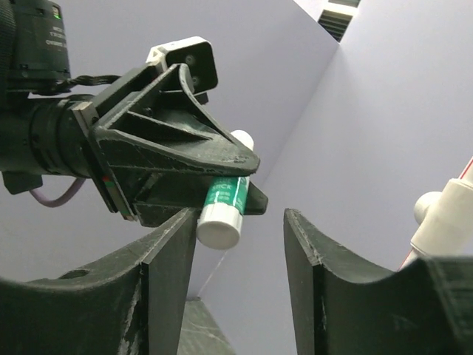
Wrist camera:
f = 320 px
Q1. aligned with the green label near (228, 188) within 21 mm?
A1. Yep

